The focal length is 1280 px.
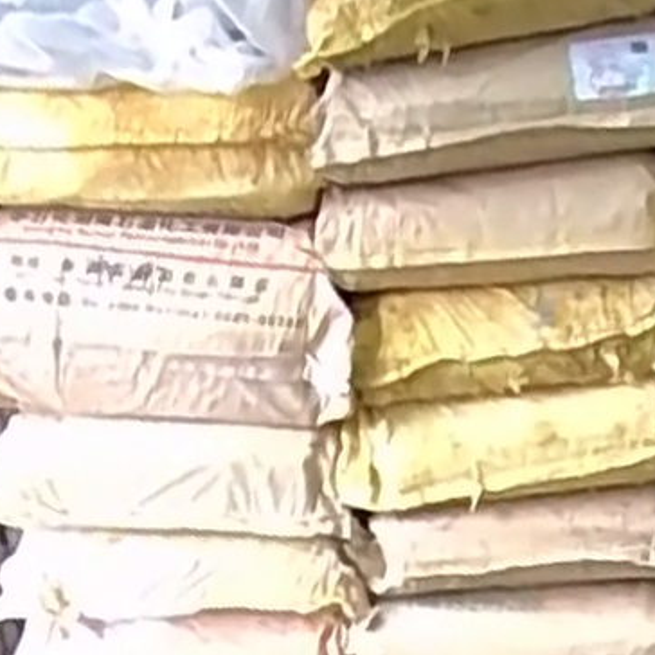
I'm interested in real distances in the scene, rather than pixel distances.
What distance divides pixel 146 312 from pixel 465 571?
0.462 meters

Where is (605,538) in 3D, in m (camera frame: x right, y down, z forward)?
(0.310, 0.236, 1.425)

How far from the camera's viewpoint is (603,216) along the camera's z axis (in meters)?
1.293

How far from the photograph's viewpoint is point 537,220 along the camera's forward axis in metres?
1.311

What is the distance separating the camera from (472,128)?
1.255 metres

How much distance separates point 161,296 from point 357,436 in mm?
265

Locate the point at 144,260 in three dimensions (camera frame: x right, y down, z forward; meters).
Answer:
(-0.197, -0.074, 1.409)

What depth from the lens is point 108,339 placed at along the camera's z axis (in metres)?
1.425

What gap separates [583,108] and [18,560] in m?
0.813

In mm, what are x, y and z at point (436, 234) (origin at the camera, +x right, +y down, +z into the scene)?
(114, -97, 1341)

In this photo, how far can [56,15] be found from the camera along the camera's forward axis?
1305mm

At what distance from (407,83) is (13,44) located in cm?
39.8

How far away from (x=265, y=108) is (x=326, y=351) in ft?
0.909

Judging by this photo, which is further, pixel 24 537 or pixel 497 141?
pixel 24 537

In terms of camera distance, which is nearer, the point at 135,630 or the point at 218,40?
the point at 218,40

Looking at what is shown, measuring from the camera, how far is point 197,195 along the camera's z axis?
138.2cm

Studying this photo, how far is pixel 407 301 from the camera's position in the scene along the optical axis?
140.1 cm

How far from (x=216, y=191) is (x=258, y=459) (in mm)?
304

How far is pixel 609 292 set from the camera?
52.89 inches

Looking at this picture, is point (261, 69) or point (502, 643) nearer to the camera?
point (261, 69)

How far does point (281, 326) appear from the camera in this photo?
141.2 cm
